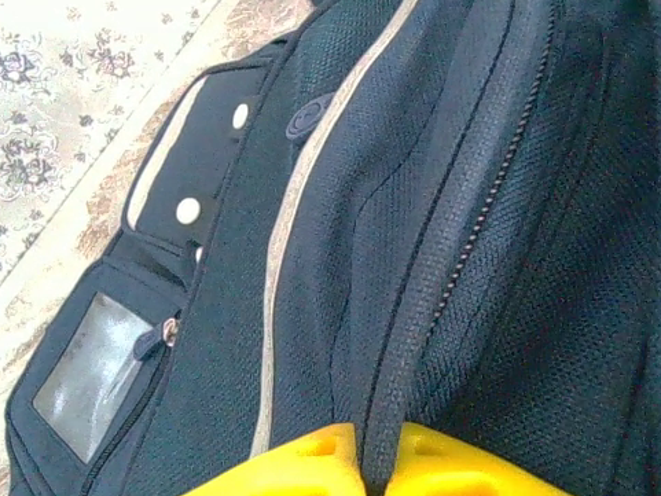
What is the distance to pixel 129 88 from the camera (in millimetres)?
490

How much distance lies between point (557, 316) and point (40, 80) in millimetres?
448

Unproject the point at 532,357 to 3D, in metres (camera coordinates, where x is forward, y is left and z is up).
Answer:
(0.090, -0.034, -0.019)

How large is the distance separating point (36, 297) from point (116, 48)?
216 millimetres

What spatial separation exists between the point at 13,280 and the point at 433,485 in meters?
0.48

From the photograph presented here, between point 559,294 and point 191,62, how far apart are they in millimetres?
464

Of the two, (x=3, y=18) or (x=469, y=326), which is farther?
(x=3, y=18)

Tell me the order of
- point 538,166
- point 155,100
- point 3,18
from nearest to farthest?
point 538,166 → point 3,18 → point 155,100

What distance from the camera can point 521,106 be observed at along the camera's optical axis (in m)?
0.08

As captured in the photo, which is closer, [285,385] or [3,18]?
[285,385]

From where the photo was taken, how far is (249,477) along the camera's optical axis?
7.2 centimetres

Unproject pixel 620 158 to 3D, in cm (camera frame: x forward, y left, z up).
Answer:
(9.2, -5.1, 1.6)

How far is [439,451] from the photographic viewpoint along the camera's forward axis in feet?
0.25

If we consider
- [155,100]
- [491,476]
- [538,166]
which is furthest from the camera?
[155,100]

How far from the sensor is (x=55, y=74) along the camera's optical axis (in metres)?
0.43

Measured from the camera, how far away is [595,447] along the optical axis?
8.2 cm

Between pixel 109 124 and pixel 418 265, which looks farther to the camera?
pixel 109 124

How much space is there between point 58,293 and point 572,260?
0.43 metres

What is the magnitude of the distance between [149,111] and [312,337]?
1.392 feet

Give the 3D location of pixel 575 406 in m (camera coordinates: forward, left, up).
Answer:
(0.085, -0.040, -0.026)

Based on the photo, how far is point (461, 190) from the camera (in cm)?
8.0

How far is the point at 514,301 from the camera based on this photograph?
3.60 inches

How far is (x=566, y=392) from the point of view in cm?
8.6
